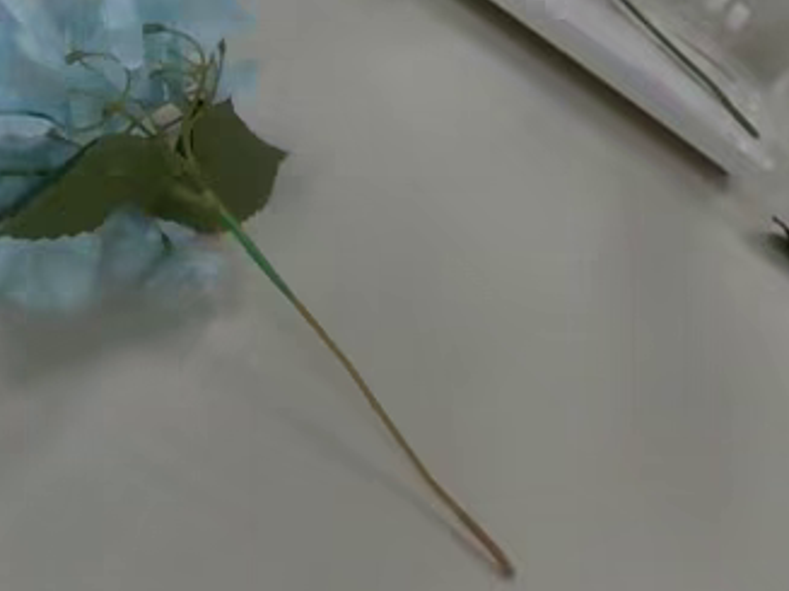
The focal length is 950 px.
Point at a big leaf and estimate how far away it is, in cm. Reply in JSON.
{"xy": [104, 177], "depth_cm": 37.3}
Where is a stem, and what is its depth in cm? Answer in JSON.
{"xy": [254, 252], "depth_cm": 44.5}
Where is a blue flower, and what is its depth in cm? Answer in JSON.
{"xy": [25, 85], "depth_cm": 34.8}
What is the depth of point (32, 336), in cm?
37.6
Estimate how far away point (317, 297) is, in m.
0.465
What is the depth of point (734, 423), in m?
0.581
